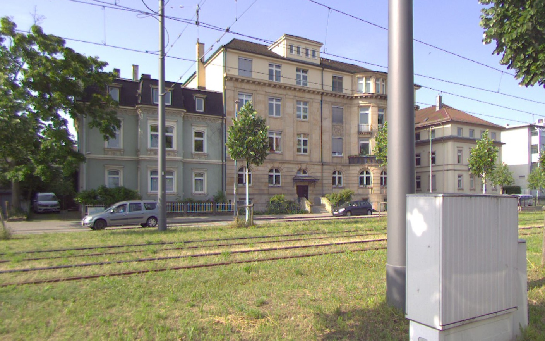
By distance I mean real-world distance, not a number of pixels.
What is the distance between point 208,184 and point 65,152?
1356cm

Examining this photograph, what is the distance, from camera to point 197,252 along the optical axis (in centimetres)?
946

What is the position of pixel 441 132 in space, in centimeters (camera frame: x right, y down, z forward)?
(2566, -548, 5727)

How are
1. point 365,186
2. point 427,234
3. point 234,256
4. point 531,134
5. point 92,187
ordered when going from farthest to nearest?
point 531,134 → point 365,186 → point 92,187 → point 234,256 → point 427,234

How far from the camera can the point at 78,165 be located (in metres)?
33.0

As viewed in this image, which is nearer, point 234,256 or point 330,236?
point 234,256

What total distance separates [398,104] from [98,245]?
9.19 metres

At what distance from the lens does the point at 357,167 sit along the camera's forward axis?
46050 millimetres

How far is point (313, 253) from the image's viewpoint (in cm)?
902

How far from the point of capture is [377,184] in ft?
150

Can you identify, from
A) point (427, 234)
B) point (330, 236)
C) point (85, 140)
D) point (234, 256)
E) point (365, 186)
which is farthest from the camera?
point (365, 186)

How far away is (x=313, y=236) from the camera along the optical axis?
41.1 ft

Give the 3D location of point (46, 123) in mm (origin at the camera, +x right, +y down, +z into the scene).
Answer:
(-14980, -2947, 26142)

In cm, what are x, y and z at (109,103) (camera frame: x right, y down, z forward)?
(-1269, -502, 3067)

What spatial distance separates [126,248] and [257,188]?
101 ft

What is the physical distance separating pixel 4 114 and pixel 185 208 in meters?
20.3

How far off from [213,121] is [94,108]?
1195cm

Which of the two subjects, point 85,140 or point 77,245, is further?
point 85,140

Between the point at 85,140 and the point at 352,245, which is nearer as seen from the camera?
the point at 352,245

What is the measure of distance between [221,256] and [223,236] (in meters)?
4.11

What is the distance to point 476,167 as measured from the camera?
2872 cm

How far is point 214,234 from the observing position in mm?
13676

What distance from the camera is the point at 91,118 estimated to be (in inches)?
1119
